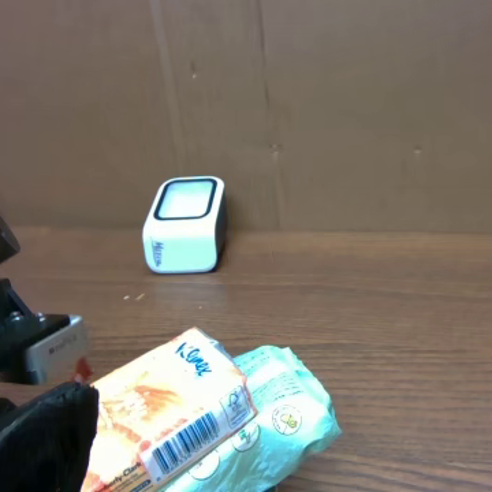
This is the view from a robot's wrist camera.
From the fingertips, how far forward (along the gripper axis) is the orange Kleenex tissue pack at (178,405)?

about 2.4 in

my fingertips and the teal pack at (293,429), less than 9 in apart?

yes

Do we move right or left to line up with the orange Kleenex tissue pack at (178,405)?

left

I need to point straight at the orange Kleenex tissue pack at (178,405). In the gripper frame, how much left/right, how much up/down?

2.1 in to the left, 2.4 in down

